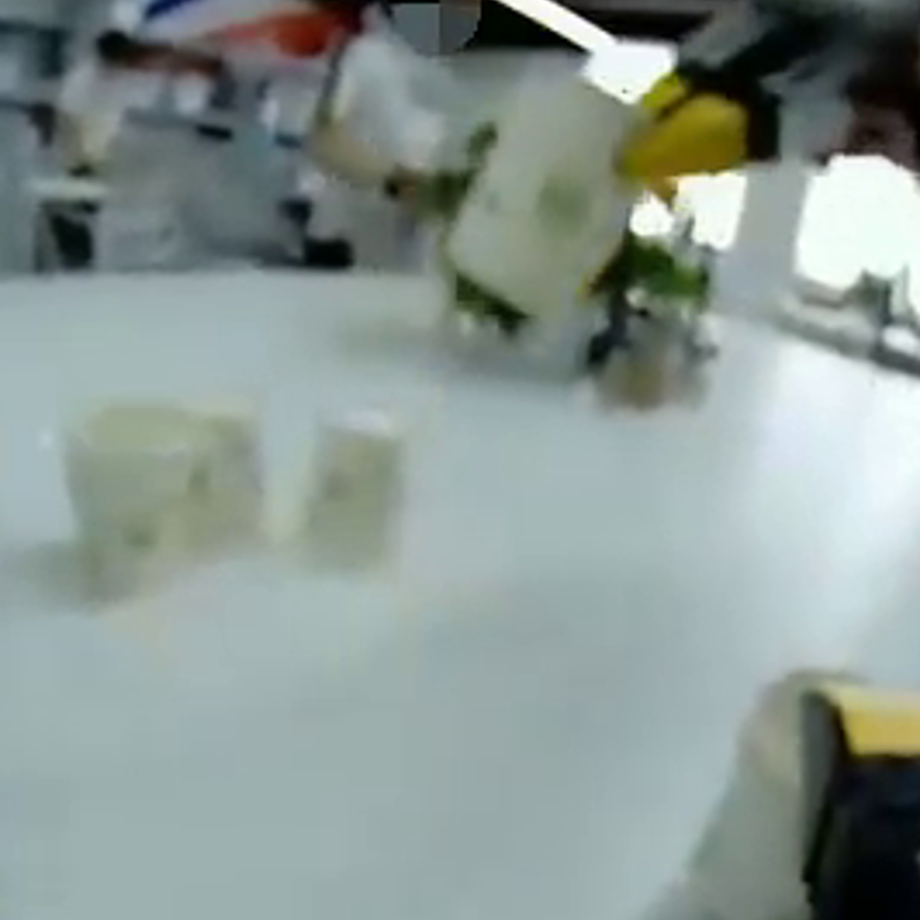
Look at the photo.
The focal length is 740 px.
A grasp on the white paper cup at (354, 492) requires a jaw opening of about 5.4cm.
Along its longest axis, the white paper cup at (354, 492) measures 8.8cm.
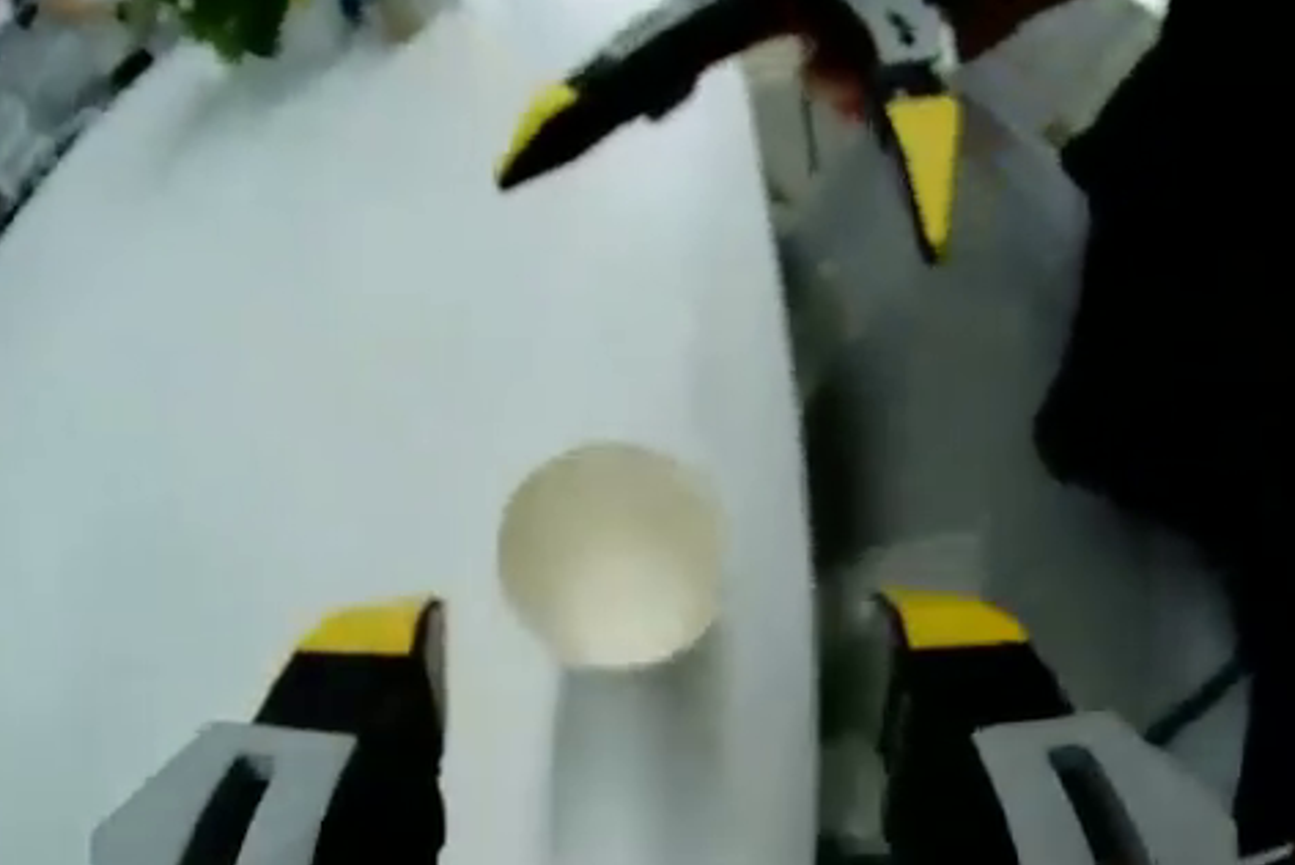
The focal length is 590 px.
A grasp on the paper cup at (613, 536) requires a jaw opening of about 6.4cm.
